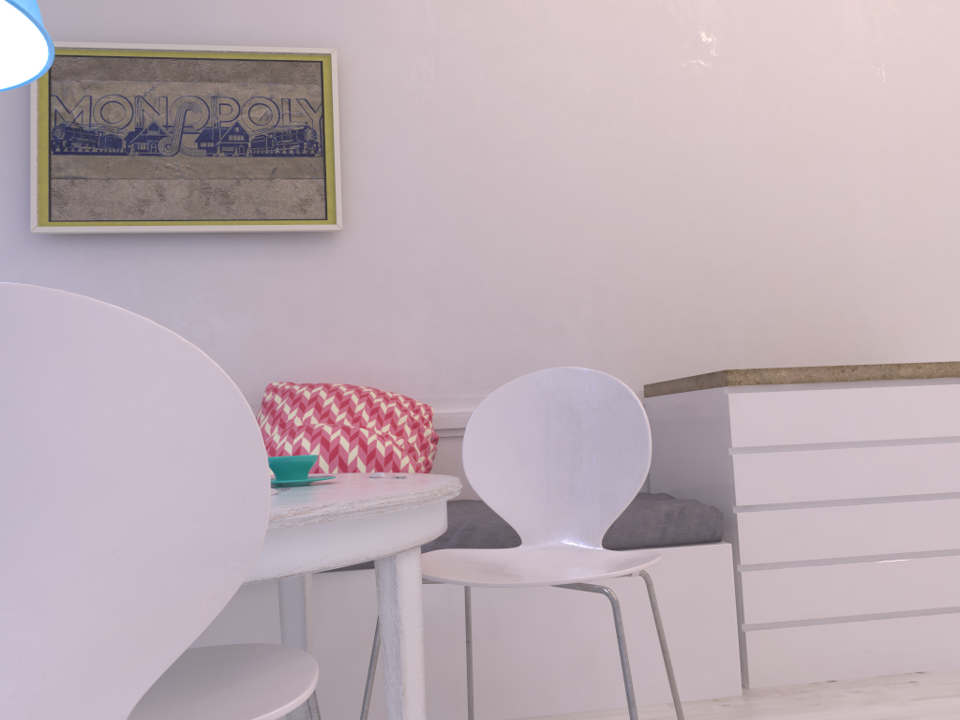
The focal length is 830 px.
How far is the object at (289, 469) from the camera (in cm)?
140.2
